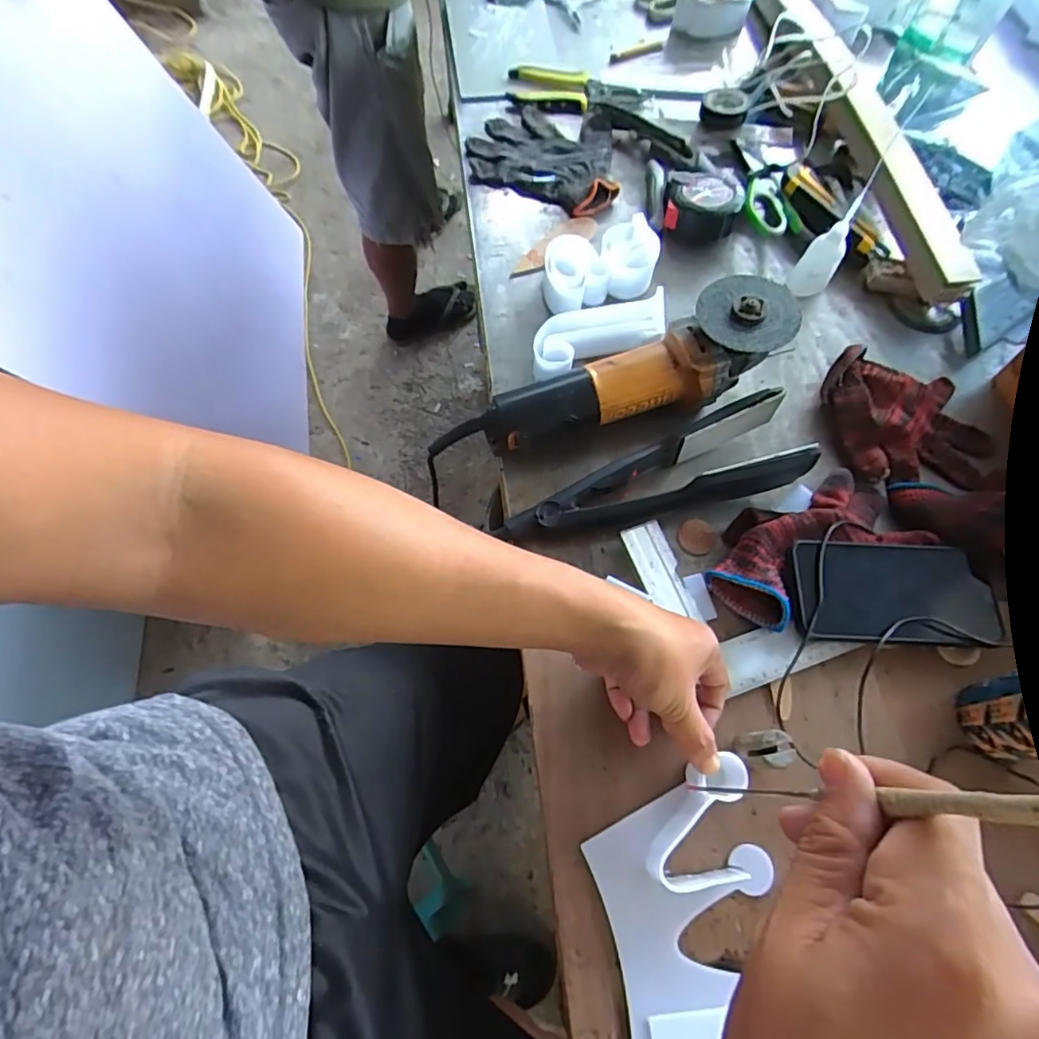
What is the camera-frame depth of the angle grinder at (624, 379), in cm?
53.6
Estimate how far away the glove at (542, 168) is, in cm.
71.9
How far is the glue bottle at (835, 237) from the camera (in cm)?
59.8
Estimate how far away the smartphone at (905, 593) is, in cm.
46.9
